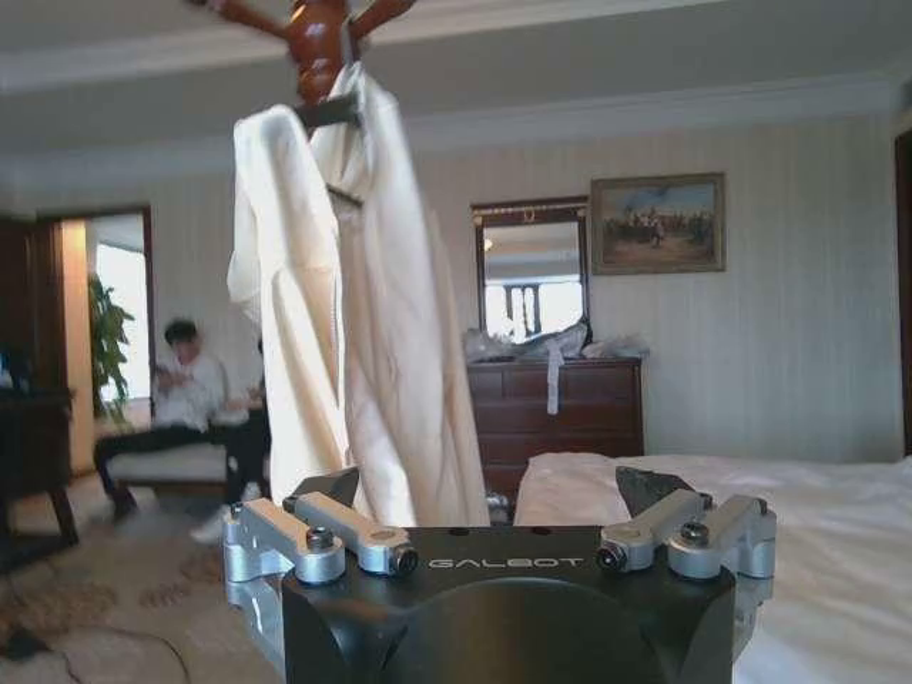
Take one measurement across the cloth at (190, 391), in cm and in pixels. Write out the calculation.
True size ≈ 42.6 cm
Opposite edges: (190, 364), (190, 426)
Apparent size = 426 - 364 = 62 px
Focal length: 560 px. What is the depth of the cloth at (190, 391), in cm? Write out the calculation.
Depth = focal length × true size / apparent size = 560 × 42.6 / 62 = 384.8 cm
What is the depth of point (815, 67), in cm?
325.1
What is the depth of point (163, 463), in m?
3.234
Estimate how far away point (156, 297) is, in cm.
409.5
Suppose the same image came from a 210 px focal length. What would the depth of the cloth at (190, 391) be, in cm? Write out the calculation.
Depth = focal length × true size / apparent size = 210 × 42.6 / 62 = 144.3 cm
